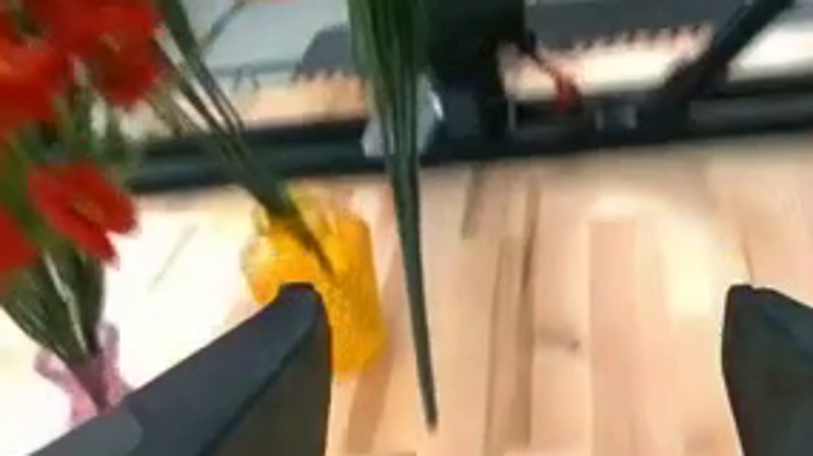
Query: If you push the red flower located at (87, 206) toward the centre of the photo, on which side of it are you, right or left?
Result: left
Query: Would the red flower located at (87, 206) be on the left or right hand side of a person facing the camera head-on?
Result: right
Query: A person stands in front of the camera, facing it. Which of their hands, right or left, is farther from the pink vase?
Result: left
